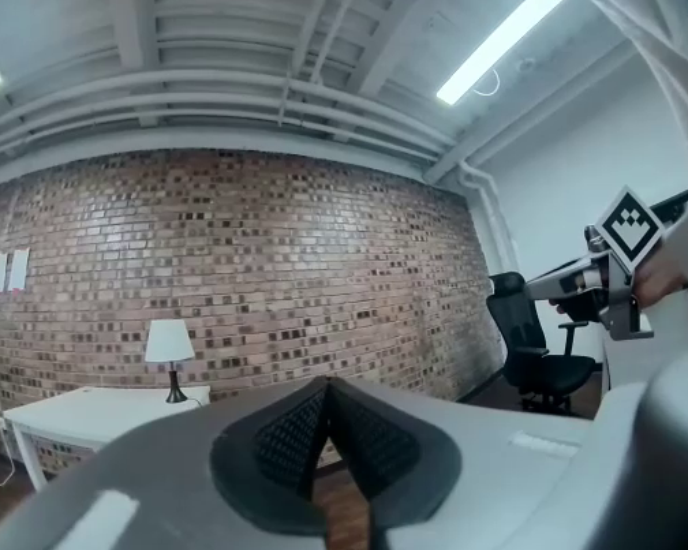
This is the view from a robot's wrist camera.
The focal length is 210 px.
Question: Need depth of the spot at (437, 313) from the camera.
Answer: 177.3 centimetres

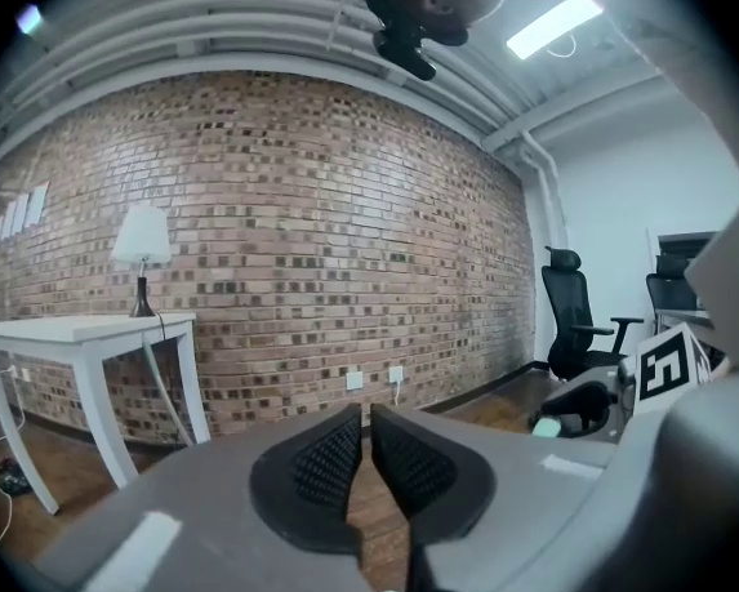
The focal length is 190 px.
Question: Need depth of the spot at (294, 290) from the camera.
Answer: 86.6 centimetres

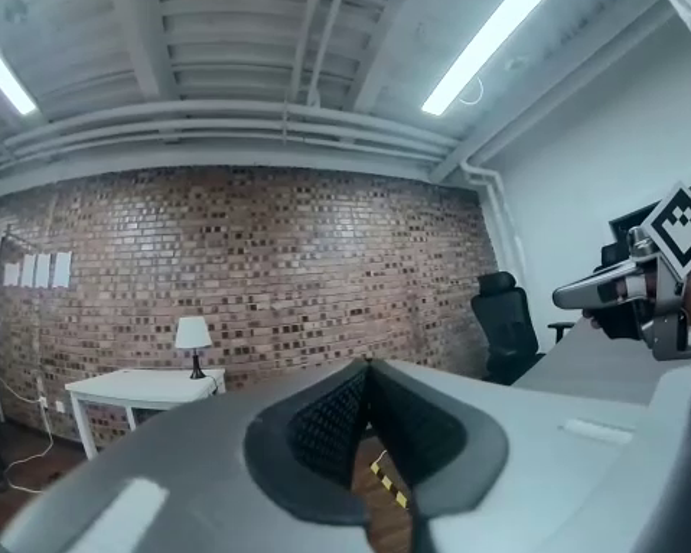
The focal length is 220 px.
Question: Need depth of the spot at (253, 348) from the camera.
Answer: 148.4 centimetres

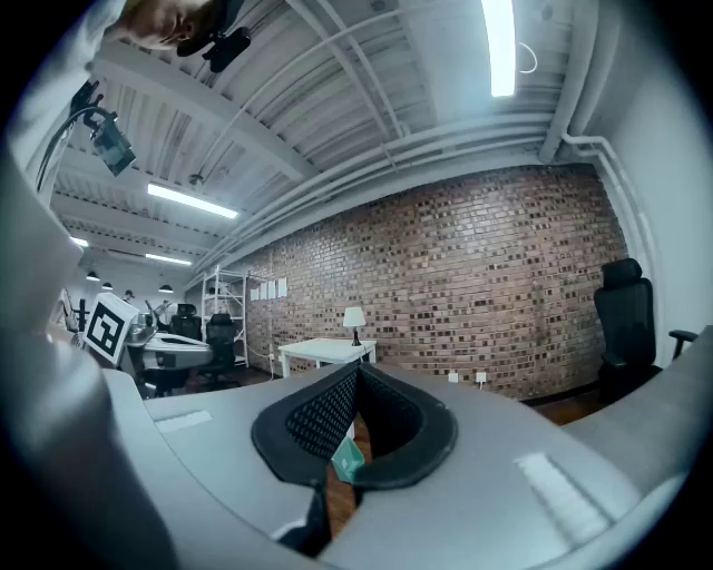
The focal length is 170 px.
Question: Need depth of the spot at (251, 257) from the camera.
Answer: 311.0 centimetres

